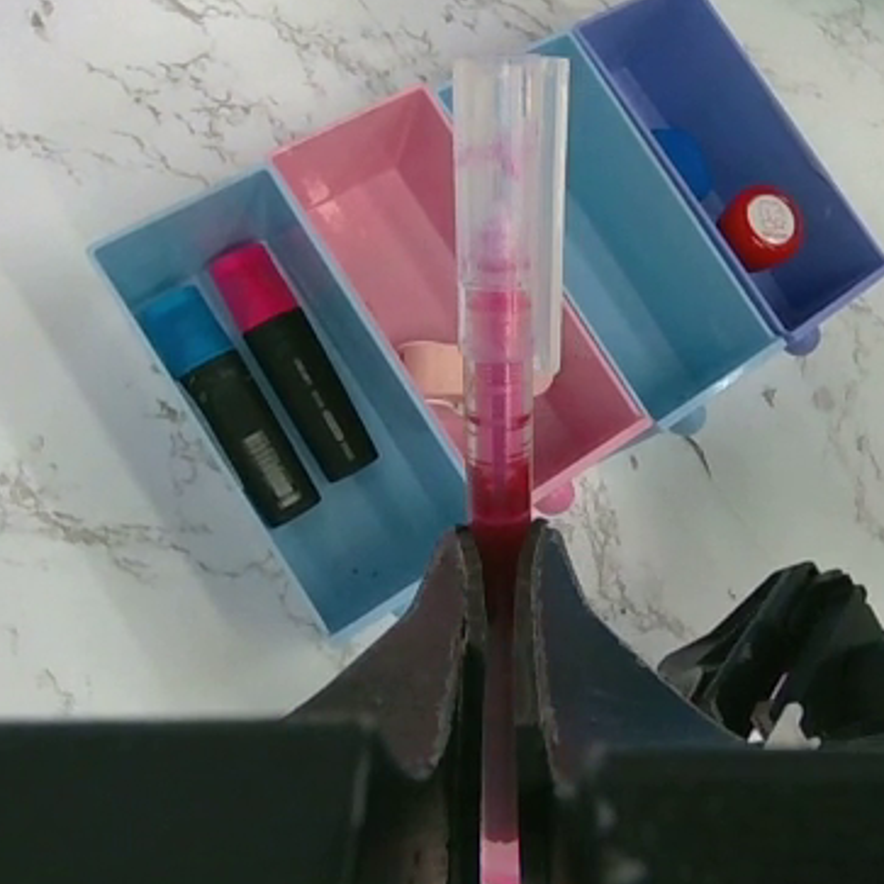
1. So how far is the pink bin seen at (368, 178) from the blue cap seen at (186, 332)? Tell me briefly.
Close to 113 mm.
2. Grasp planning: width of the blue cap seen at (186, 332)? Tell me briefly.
About 25 mm across.
